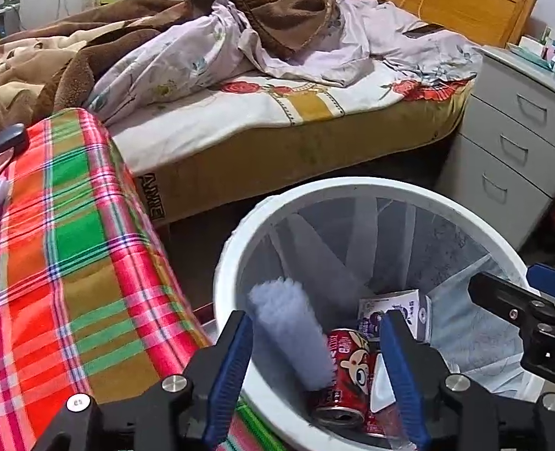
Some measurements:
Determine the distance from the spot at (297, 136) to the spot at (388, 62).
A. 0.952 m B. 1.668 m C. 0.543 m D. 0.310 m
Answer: C
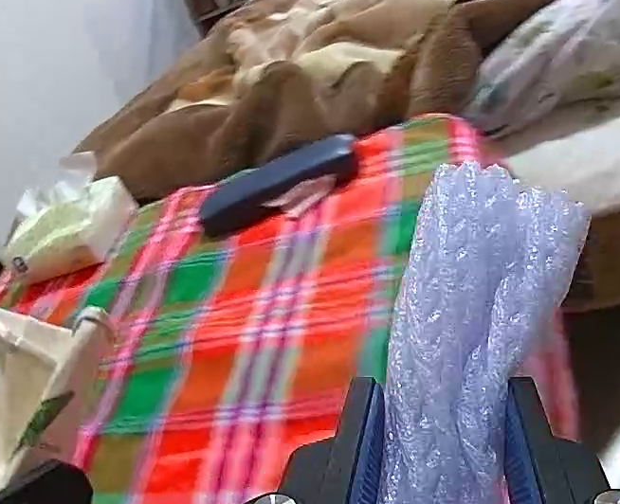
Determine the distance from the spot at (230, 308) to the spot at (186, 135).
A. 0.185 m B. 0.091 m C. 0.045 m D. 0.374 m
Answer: D
